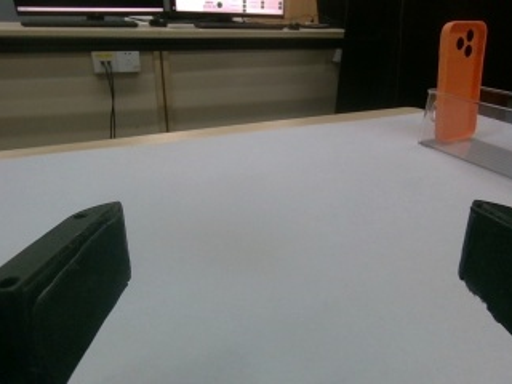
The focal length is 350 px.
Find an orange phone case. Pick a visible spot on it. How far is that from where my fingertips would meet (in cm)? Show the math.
Where the fingertips would meet: at (289, 215), depth ≈ 11.4 cm
Orange phone case: at (463, 34), depth ≈ 44.5 cm
Forward = object depth − fingertip depth = 44.5 − 11.4 = 33.1 cm
Right of the fingertips ≈ 25.3 cm
Down from the fingertips ≈ -21.2 cm
Total distance = √(forward² + right² + down²) = √(33.1² + 25.3² + (-21.2)²) = 46.7 cm
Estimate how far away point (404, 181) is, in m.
0.370
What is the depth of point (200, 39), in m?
1.407
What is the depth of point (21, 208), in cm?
29.7
